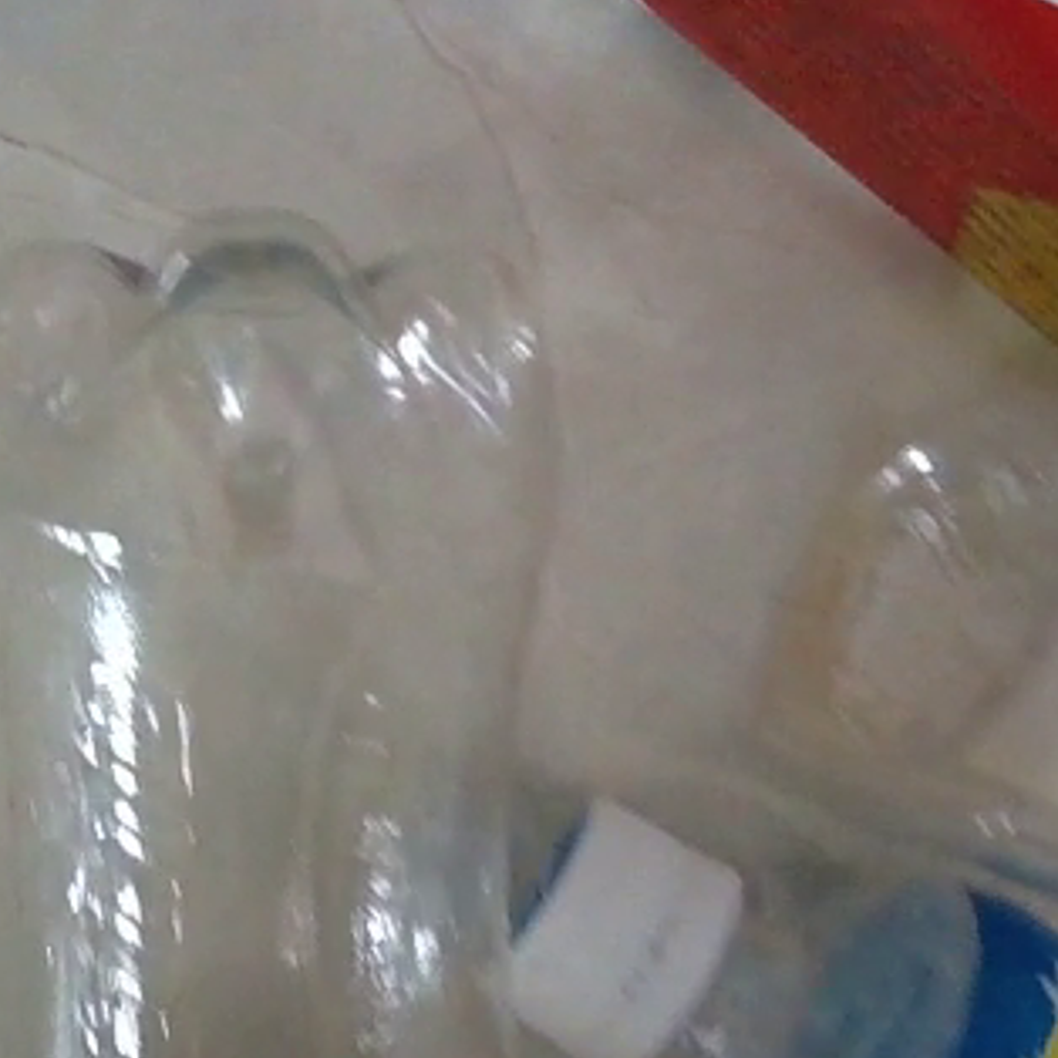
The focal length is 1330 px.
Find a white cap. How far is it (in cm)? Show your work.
Location: (621, 951)
Edge pixels: (563, 1045), (678, 842)
Span in pixels = √((678 − 563)² + (1045 − 842)²) = 233 px
Real span ≈ 2.8 cm
Distance from the camera = focal length × real span ÷ span in pixels = 1330 × 2.8 ÷ 233 = 16.0 cm
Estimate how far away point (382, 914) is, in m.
0.18
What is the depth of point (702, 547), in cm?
18.8
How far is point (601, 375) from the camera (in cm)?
18.3
